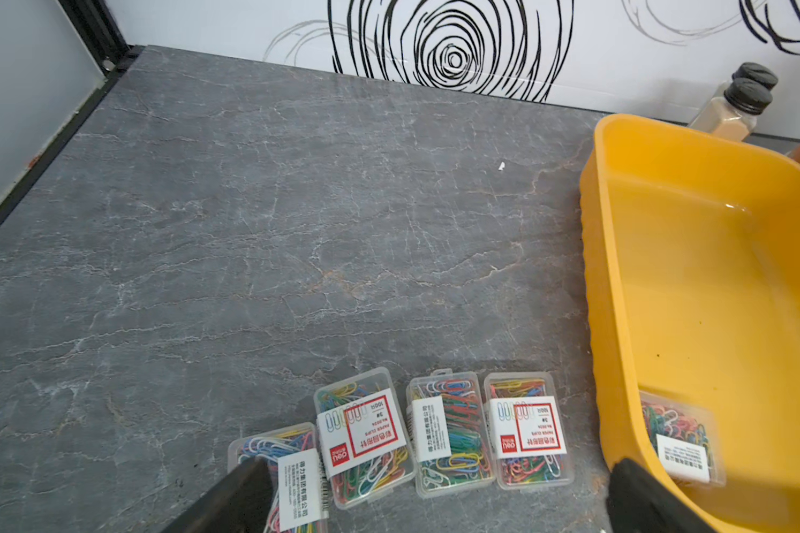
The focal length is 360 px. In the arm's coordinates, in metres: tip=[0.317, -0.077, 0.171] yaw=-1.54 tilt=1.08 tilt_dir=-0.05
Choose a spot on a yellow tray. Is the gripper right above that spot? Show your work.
Yellow tray: at (748, 317)
Where the gripper would land: (400, 505)
Gap right in the picture: about 0.329 m
Gap up in the picture: about 0.147 m
Picture right, in the arm's axes = (cos(yaw), sin(yaw)) = (cos(-1.54), sin(-1.54)) = (0.031, -1.000)
Picture up, in the arm's axes = (-sin(yaw), cos(yaw)) = (1.000, 0.031)
Move = gap right * picture right + gap up * picture up = 0.329 * (0.031, -1.000) + 0.147 * (1.000, 0.031) = (0.157, -0.324) m
Goal = tip + move = (0.317, -0.077) + (0.157, -0.324) = (0.474, -0.401) m
Distance to move = sqrt(0.157^2 + (-0.324)^2) = 0.360 m
Lined up (within 0.02 m)? 0.360 >= 0.02, so no
